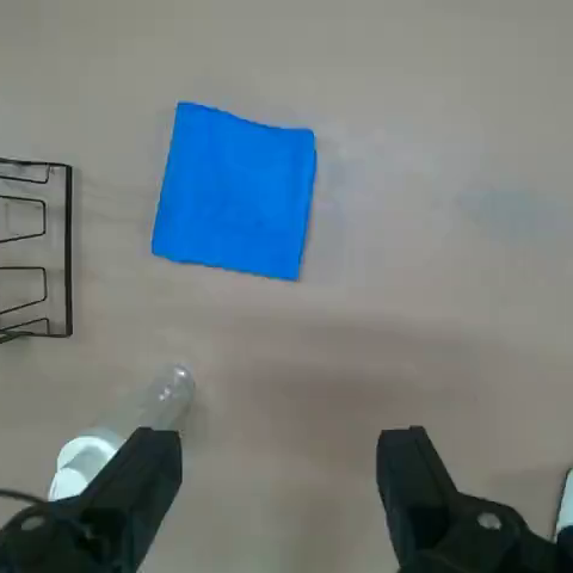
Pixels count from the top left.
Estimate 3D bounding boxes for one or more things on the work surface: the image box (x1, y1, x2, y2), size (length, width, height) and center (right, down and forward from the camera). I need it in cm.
1. blue cloth: [152, 103, 316, 281]; [18.6, 18.3, 3.5]; [-6.0, -11.5, 57.9] cm

